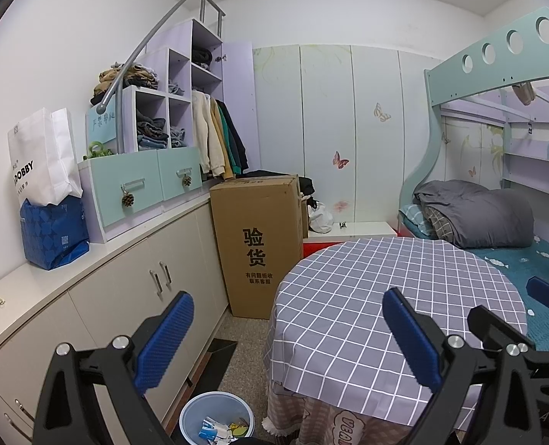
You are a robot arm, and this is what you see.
* **more distant of the cardboard box at 258,246 / the low cabinet at 139,288:** the cardboard box
* **dist the low cabinet at 139,288 to the round table at 361,311:** 70.1 cm
* **pixel 234,317 camera depth:** 142.1 cm
* **estimated depth of the round table at 361,311:** 38.4 cm
* **the trash bin at 218,417 depth from viewpoint:** 65.7 cm
* **pixel 203,222 camera range:** 119.4 cm
* **less depth (pixel 127,254 vs pixel 463,180):** pixel 127,254
